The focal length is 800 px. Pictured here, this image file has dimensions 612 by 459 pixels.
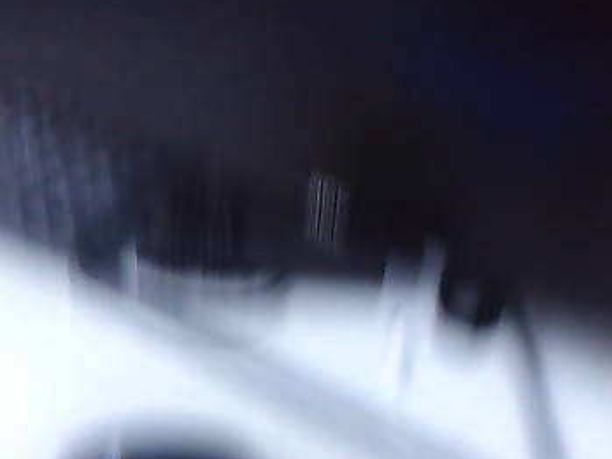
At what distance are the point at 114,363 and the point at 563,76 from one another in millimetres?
280

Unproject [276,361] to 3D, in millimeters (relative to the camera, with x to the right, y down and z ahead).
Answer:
(-17, 74, 448)

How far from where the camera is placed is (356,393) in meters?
0.437

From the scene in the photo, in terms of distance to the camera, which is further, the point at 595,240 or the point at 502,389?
the point at 502,389

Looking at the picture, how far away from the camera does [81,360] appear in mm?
442

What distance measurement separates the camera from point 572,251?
34.5 centimetres

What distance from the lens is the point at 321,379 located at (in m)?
0.443

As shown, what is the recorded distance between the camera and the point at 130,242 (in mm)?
488

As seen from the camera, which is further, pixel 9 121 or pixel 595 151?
pixel 9 121

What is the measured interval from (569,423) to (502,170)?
16.8cm

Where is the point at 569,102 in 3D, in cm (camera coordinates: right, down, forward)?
(10.3, -5.0, 31.0)

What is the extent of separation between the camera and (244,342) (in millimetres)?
457

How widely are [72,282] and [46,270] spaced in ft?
0.075

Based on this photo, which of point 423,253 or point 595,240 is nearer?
point 595,240

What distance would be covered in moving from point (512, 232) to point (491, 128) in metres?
0.051

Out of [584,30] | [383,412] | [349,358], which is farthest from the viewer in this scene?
[349,358]

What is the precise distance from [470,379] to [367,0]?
0.747ft

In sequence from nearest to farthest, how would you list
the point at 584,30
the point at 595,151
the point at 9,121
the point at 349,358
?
the point at 584,30 → the point at 595,151 → the point at 349,358 → the point at 9,121

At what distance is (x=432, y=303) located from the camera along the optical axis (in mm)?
491

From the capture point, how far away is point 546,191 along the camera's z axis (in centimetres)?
33.6

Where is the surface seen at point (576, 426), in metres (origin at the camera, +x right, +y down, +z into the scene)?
(0.144, 0.105, 0.430)

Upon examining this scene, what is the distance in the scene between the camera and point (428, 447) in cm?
40.7

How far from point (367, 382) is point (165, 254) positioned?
139 mm
